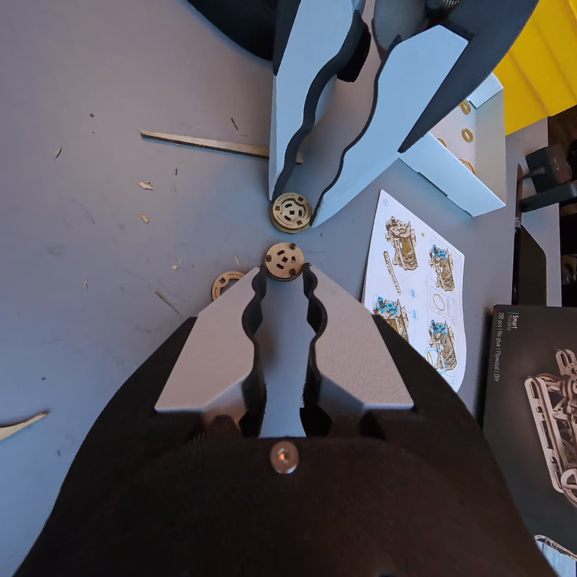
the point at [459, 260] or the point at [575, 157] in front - the point at [459, 260]
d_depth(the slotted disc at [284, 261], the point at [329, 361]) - 7.8 cm
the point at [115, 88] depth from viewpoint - 12.9 cm
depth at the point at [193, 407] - 6.3 cm
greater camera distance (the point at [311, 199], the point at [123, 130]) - the point at [311, 199]
